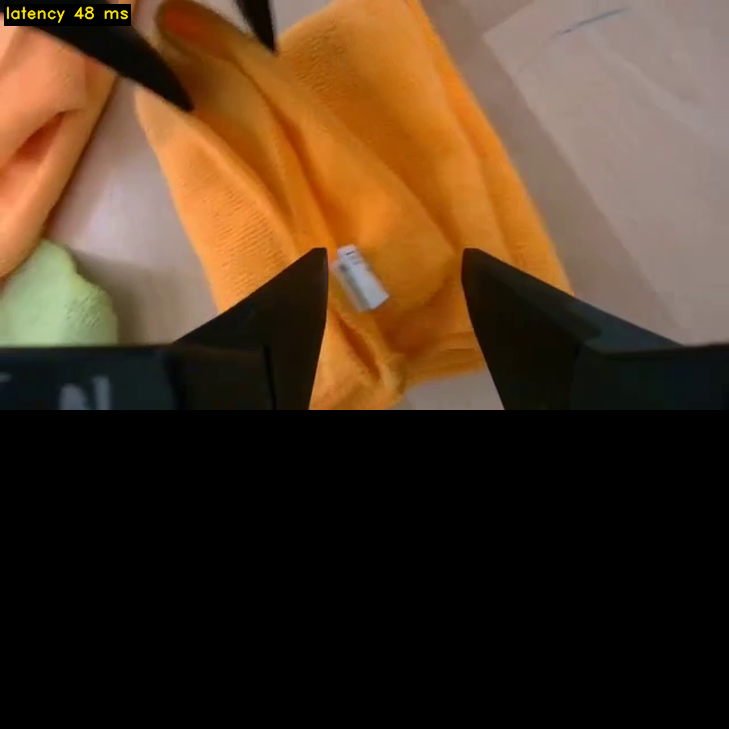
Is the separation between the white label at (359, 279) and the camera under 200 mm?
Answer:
Yes
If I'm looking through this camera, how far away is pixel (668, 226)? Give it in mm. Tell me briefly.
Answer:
About 123 mm from the camera.
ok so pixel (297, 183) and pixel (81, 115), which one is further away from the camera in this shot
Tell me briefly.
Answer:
Pixel (81, 115) is further.
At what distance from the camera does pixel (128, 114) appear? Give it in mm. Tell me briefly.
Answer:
Looks like 201 mm.
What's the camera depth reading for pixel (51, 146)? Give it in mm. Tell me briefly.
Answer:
About 192 mm from the camera.
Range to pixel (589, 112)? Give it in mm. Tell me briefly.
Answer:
Estimated at 134 mm.
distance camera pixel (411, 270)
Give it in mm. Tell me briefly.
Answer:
121 mm from the camera.
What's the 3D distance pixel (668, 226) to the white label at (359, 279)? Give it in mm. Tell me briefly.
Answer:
roughly 105 mm
